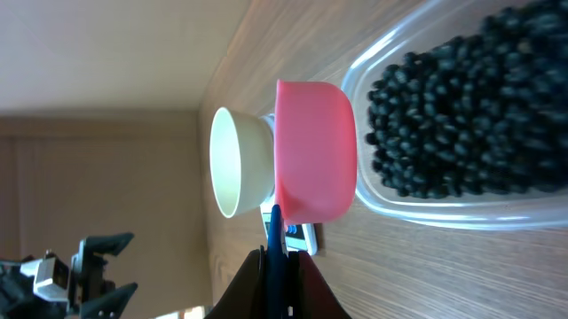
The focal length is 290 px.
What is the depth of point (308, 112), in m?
0.129
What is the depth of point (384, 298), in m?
0.296
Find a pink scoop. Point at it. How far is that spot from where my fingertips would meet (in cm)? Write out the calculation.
Where the fingertips would meet: pixel (280, 264), depth: about 9.5 cm
Pink scoop: pixel (314, 136), depth: about 12.7 cm
Forward = object depth - fingertip depth = 12.7 - 9.5 = 3.2 cm
Right of the fingertips: about 1.5 cm
Down from the fingertips: about -4.5 cm
Straight-line distance = sqrt(forward^2 + right^2 + down^2) = sqrt(3.2^2 + 1.5^2 + (-4.5)^2) = 5.7 cm
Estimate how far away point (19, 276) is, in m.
0.455
